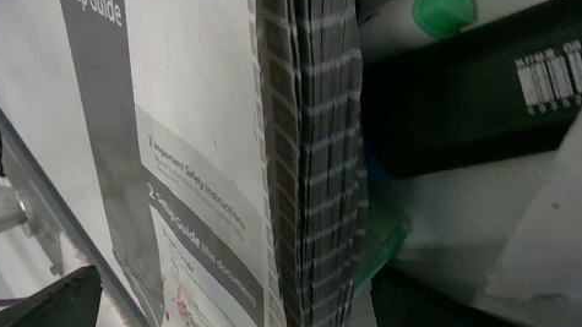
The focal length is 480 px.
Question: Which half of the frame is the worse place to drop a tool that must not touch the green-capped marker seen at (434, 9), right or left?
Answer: Right

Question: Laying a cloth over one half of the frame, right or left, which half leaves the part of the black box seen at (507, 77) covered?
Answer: Right

